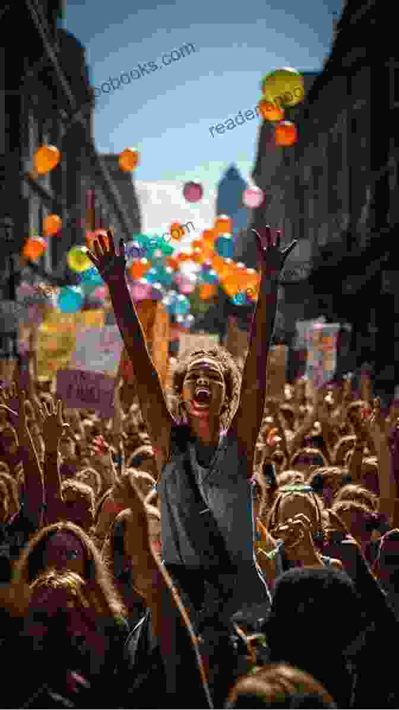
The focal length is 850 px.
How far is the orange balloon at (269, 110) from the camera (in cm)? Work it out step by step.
Opposite edges: (257, 110), (284, 110)
Physical span: about 31.3 cm
Span in pixels = 284 - 257 = 27 px
Distance from the camera = focal length * physical span / span in pixels = 850 * 31.3 / 27 = 985.4 cm
